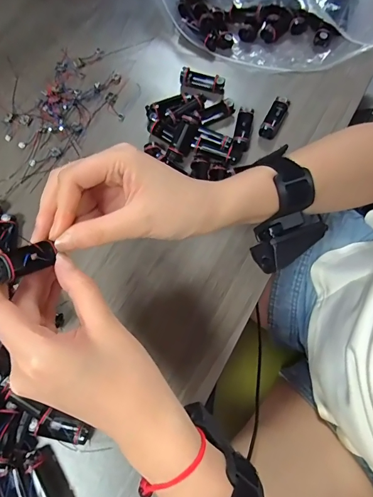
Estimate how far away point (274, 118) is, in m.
0.378
